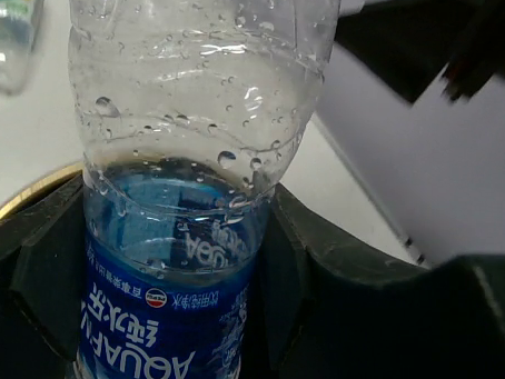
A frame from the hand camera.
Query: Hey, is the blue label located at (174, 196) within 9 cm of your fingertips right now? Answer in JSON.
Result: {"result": true}
